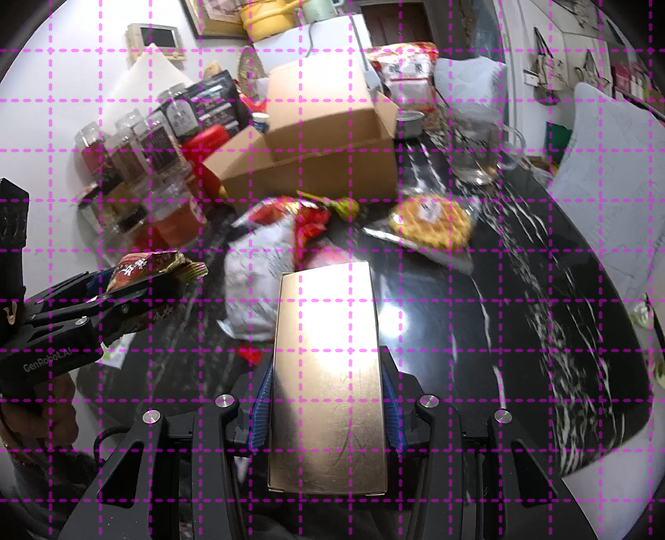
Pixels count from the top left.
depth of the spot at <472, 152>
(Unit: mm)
~270 millimetres.
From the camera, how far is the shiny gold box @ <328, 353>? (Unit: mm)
~98 millimetres.
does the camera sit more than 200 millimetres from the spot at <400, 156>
Yes.
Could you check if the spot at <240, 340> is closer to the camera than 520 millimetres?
Yes.
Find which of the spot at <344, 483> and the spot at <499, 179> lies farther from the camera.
The spot at <499, 179>.
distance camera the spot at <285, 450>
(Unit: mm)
~80 millimetres.
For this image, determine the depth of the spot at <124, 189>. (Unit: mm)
~346 millimetres.
